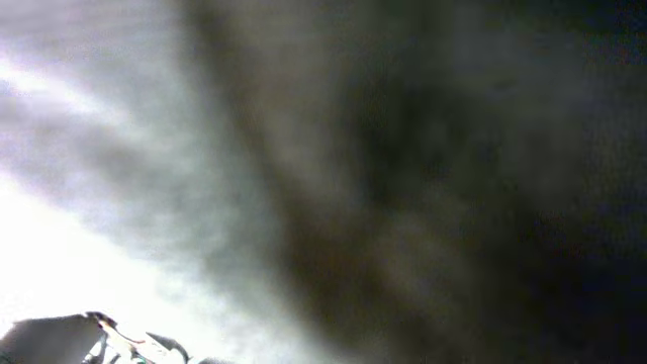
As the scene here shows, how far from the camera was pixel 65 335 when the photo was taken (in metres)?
0.29

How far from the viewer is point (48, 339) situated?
28.3 centimetres
